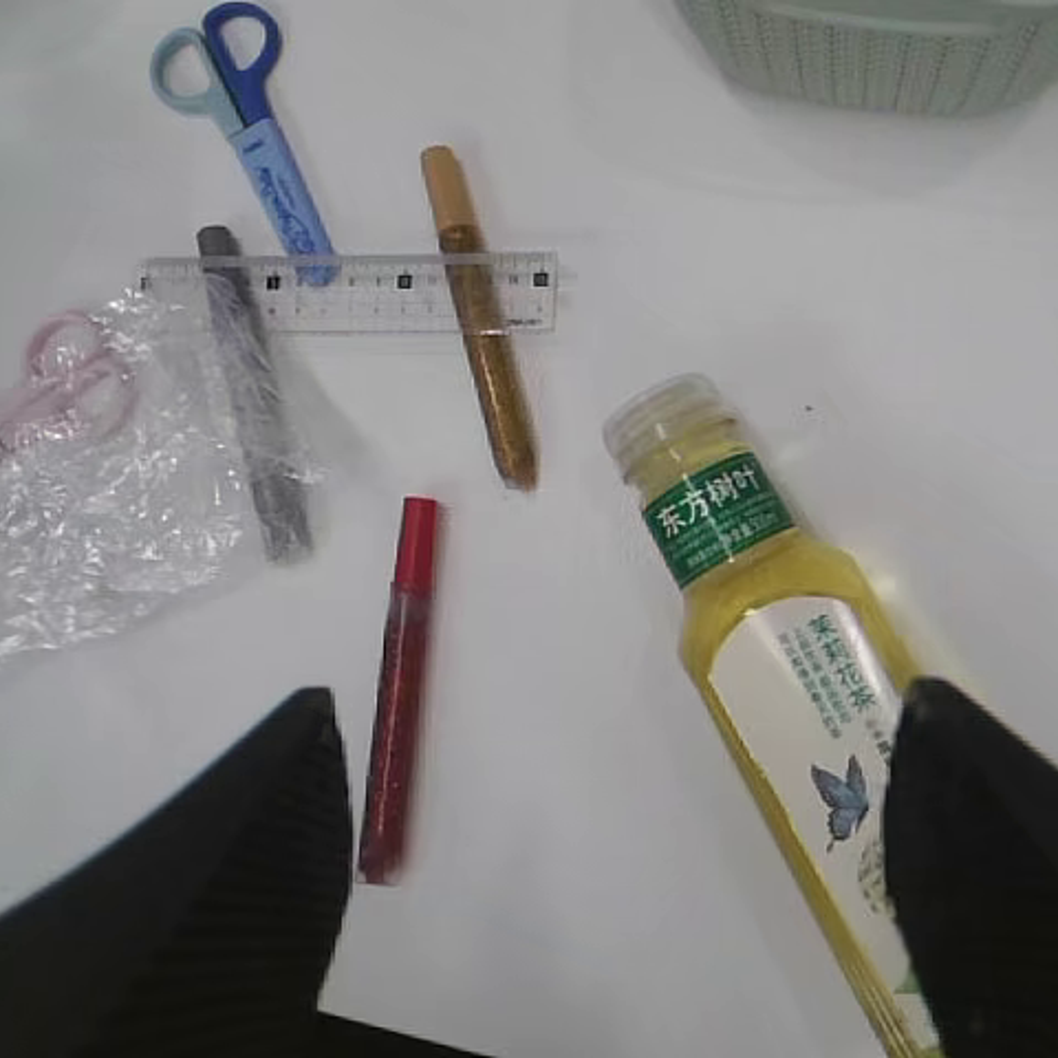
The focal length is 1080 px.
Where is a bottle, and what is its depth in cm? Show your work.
Pixel: (796, 660)
Edge pixels: (732, 753), (910, 661)
Size in pixels = sqrt((910 - 732)**2 + (753 - 661)**2) = 200 px
Physical size ~ 5.6 cm
Distance from the camera = focal length * physical size / size in pixels = 1080 * 5.6 / 200 = 30.2 cm
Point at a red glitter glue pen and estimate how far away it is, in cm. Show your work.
Pixel: (408, 616)
Edge pixels: (378, 882), (422, 498)
Size in pixels = sqrt((422 - 378)**2 + (882 - 498)**2) = 387 px
Physical size ~ 12.9 cm
Distance from the camera = focal length * physical size / size in pixels = 1080 * 12.9 / 387 = 36.0 cm
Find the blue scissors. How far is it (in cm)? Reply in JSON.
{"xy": [232, 100], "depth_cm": 42.4}
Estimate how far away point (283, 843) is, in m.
0.10
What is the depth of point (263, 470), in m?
0.40
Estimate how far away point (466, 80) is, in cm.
40.9
